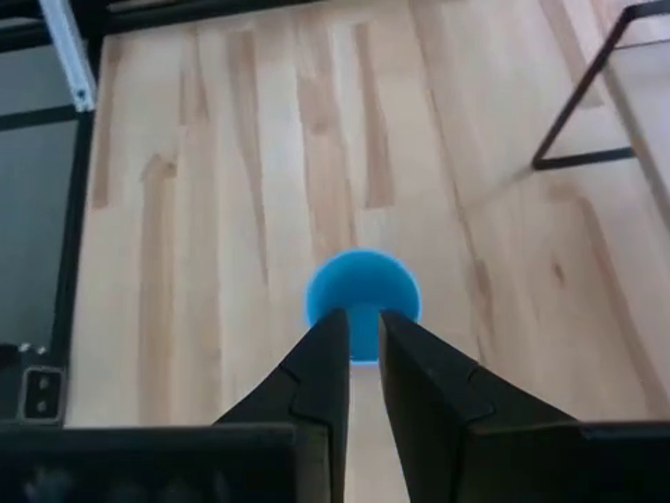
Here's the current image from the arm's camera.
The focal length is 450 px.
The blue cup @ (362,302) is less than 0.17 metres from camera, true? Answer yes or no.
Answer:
No.
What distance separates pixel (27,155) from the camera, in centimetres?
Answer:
125 centimetres.
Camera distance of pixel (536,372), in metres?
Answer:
0.38 metres.
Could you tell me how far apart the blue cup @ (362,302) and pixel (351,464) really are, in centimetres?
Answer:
13 centimetres.
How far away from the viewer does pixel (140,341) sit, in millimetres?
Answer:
411 millimetres.
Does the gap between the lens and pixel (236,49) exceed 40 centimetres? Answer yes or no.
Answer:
Yes.
